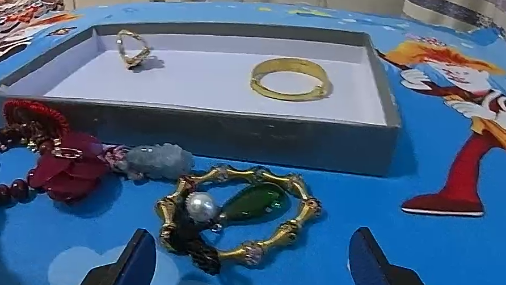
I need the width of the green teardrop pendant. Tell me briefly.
About 1.8 cm, judging by the image.
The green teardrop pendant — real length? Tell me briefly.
Approximately 3.3 cm.
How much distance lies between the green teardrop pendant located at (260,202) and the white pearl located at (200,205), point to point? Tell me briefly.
Roughly 2.9 cm in a straight line.
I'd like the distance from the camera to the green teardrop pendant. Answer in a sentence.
It's roughly 16.5 cm from the lens.
